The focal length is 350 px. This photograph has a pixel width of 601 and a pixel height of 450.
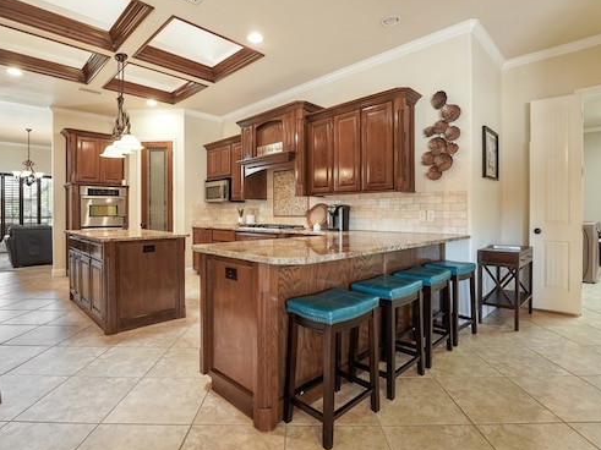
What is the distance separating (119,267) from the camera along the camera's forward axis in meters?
3.16

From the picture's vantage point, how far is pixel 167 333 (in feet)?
10.4

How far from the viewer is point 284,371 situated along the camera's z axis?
6.28 feet

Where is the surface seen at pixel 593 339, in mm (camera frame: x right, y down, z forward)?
(2565, 1006, 3083)

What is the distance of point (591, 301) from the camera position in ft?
14.2

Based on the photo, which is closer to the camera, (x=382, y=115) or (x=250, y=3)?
(x=250, y=3)

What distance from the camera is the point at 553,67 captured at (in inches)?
152

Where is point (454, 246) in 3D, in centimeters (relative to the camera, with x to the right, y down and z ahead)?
(153, 21, 348)

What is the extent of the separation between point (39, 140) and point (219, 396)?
1014 cm

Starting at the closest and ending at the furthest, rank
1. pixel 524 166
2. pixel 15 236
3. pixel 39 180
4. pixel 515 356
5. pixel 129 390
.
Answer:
pixel 129 390, pixel 515 356, pixel 524 166, pixel 15 236, pixel 39 180

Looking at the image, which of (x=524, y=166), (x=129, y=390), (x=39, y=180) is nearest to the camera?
(x=129, y=390)

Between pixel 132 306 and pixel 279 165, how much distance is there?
2543mm

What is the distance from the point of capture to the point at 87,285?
11.7 ft

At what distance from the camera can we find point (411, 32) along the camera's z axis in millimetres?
3547

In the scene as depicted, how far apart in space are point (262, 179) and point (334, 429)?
434 centimetres

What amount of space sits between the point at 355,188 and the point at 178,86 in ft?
11.2

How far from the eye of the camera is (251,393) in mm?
1929

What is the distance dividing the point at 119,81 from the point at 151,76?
1.47 ft

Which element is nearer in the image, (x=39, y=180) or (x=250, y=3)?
(x=250, y=3)

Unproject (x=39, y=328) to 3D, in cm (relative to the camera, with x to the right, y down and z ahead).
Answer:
(-251, 99, 326)

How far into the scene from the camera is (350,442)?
1730 mm

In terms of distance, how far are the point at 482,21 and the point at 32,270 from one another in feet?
26.4

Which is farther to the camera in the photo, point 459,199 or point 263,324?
point 459,199
